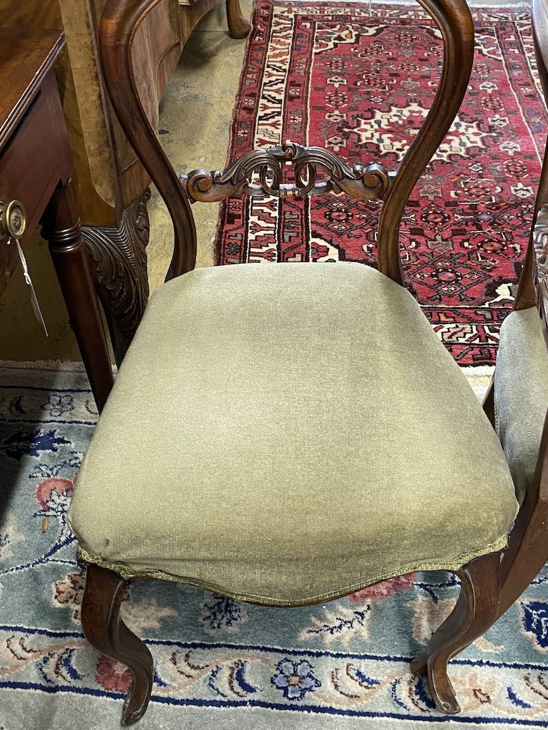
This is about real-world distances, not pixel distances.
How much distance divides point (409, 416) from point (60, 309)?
42.3 inches

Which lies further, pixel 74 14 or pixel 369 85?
pixel 369 85

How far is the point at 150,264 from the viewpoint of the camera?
74.9 inches

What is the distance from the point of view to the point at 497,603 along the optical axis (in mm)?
968

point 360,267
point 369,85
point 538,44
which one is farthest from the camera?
point 369,85

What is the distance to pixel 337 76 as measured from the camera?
249 centimetres

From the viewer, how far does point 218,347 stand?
3.29 ft

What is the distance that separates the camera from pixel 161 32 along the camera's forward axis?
5.63ft

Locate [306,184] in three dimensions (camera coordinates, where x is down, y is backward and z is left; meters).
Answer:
(-0.25, -1.04, -0.04)

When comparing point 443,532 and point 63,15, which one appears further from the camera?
point 63,15

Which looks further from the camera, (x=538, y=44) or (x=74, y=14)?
(x=74, y=14)

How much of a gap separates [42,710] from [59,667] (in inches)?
2.5

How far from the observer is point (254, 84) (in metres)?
2.46

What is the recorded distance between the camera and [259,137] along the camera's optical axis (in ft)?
7.39

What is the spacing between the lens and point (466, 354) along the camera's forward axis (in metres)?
1.67

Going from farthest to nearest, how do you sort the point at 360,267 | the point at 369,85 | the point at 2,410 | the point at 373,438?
the point at 369,85, the point at 2,410, the point at 360,267, the point at 373,438

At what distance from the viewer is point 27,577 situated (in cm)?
133

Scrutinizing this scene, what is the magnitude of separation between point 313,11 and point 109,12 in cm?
213

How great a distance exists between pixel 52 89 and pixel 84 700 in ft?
2.88

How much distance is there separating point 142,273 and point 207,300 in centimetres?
55

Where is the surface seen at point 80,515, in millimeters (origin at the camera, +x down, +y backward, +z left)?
(164, -872, 213)

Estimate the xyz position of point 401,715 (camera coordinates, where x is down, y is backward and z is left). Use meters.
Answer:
(0.51, -1.17, -0.19)

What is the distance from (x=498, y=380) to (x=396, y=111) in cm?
153
